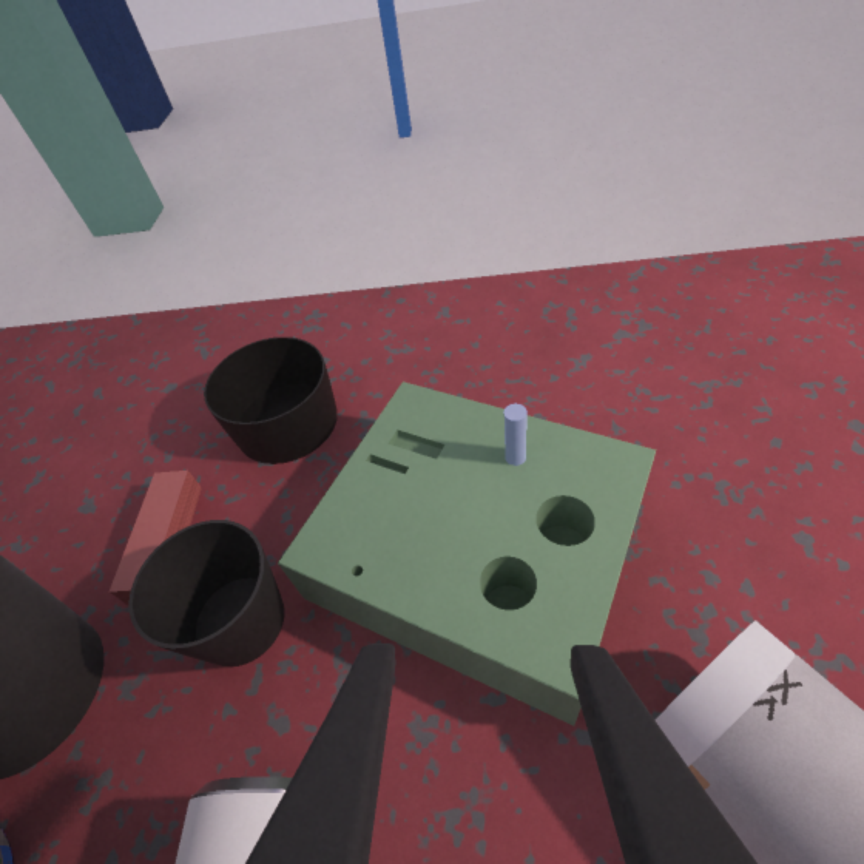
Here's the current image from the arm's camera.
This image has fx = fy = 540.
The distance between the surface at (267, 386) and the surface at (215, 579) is 5.5 in.
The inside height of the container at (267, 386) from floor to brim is 1.5 in.
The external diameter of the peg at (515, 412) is 0.4 in.
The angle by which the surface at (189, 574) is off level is 81°.
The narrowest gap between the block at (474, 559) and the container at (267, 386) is 1.7 in.
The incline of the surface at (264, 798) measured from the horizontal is 18°.
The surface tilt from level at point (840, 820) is 23°.
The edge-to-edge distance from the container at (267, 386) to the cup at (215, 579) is 2.6 in.
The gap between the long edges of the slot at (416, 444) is 0.4 in.
